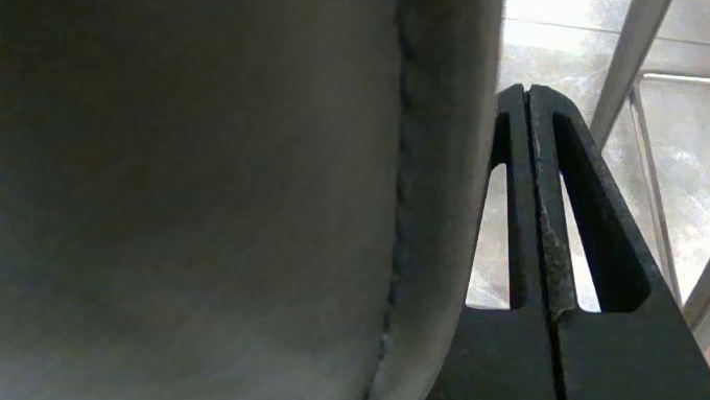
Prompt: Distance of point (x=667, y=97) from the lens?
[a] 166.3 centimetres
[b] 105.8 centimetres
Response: b

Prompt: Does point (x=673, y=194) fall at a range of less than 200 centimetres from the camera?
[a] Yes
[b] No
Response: a

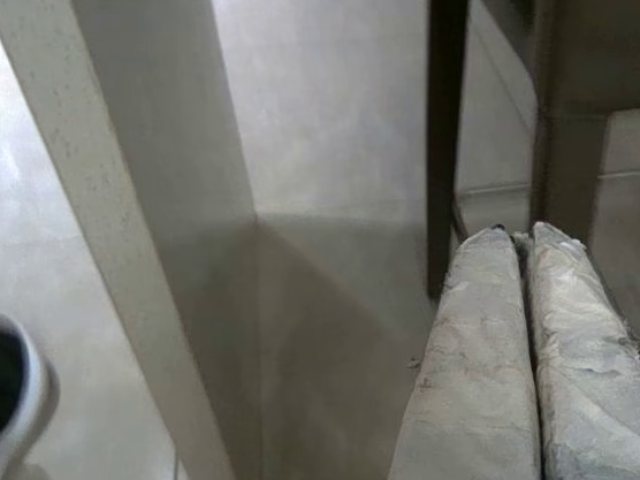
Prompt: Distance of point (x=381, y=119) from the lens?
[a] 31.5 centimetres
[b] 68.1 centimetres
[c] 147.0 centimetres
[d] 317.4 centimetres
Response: c

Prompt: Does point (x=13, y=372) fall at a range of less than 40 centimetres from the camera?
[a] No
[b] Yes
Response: a

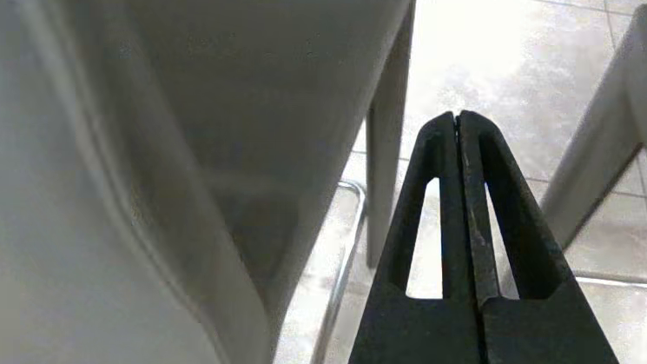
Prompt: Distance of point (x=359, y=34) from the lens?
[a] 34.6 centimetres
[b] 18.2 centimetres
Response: a

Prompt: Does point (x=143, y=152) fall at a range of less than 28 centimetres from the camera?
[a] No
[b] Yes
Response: b

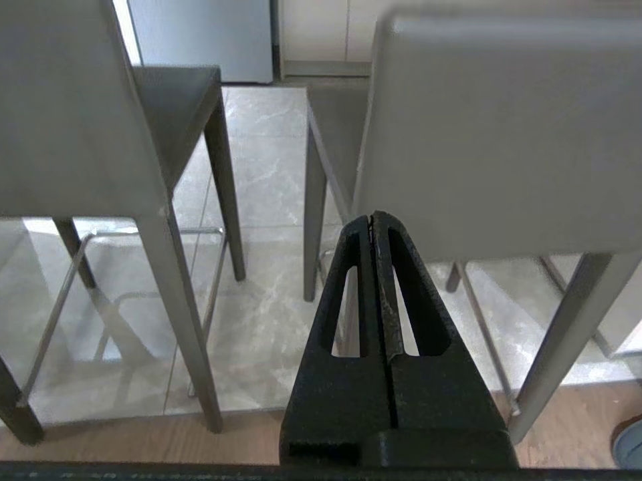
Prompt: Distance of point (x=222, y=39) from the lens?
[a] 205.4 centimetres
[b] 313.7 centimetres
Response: a

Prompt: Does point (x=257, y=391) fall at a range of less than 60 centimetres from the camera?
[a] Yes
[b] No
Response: b

